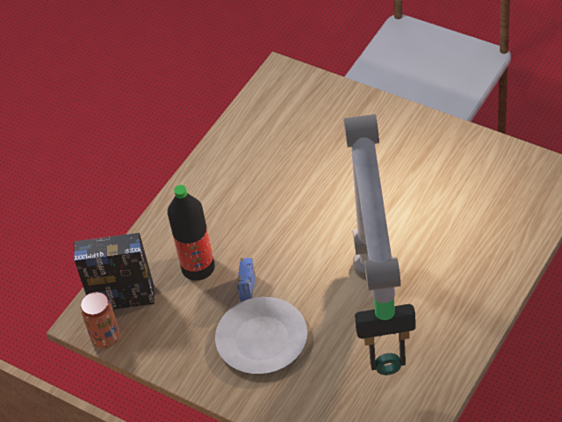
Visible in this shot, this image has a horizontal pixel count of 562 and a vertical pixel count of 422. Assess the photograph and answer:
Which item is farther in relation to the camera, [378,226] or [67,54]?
[67,54]

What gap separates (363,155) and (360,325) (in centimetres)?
38.3

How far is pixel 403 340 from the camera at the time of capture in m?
3.33

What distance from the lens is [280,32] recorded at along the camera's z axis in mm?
5496

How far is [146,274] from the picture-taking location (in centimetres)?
362.7

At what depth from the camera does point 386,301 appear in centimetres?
320.4

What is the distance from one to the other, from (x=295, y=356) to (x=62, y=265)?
5.072ft

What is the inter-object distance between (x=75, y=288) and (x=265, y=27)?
1.33m

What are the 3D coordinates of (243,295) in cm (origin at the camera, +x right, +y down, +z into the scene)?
(-9.4, 21.3, 368.2)

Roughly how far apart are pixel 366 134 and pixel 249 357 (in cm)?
70.6

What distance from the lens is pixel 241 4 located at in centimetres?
561.5

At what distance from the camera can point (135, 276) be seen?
362.9cm

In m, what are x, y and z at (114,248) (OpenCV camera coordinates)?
(-0.406, 0.091, 3.571)

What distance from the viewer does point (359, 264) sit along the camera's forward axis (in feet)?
12.13

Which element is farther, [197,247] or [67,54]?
[67,54]

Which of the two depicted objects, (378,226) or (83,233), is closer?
(378,226)

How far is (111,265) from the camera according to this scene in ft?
11.77
